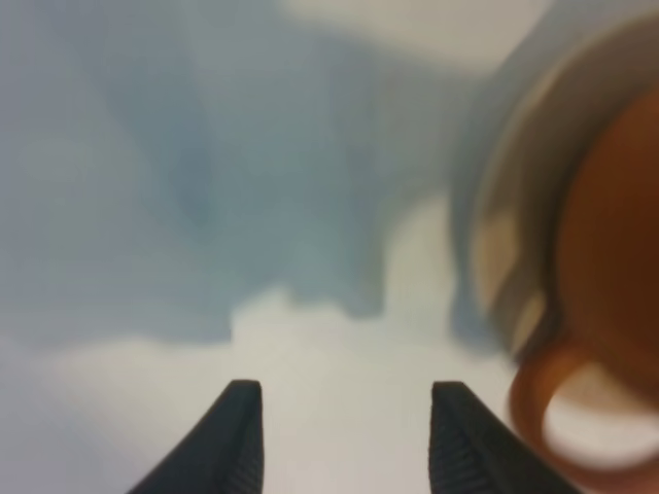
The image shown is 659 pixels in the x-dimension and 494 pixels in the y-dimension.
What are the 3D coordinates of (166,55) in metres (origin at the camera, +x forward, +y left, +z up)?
(0.129, 0.035, 0.040)

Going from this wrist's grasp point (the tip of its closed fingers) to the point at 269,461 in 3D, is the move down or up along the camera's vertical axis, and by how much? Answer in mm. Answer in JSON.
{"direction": "down", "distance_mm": 24}

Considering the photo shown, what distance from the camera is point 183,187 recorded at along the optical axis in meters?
0.139

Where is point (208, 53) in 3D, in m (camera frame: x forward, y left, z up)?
(0.131, 0.026, 0.041)

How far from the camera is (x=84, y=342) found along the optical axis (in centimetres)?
14.3

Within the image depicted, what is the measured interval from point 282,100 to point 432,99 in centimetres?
3.5

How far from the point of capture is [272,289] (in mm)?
151

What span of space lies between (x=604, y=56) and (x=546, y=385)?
8.2 cm

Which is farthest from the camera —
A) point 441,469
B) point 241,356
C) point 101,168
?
point 241,356

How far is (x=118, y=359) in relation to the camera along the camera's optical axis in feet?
0.481

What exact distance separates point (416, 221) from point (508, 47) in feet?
0.149

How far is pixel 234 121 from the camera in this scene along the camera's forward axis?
0.449ft

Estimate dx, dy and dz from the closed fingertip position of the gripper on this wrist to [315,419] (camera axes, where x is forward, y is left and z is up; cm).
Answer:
(4.0, 0.8, -1.4)

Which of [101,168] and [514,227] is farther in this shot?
[514,227]

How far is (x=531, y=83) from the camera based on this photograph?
15.0 cm

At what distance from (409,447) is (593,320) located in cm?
6.2

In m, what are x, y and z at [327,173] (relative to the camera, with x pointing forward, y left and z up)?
(0.145, 0.002, 0.018)

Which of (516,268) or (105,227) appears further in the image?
(516,268)

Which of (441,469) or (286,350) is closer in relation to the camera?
(441,469)

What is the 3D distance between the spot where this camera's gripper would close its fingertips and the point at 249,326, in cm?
3.9

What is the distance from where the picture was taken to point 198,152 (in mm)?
137

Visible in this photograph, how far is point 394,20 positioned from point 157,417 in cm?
10.8

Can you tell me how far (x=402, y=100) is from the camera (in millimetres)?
144

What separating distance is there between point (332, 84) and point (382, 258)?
1.73 inches

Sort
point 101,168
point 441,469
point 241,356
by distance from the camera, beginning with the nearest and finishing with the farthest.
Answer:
point 441,469
point 101,168
point 241,356

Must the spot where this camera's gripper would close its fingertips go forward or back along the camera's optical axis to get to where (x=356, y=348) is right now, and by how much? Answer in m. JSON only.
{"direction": "forward", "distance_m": 0.037}

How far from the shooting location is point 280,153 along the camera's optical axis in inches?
5.56
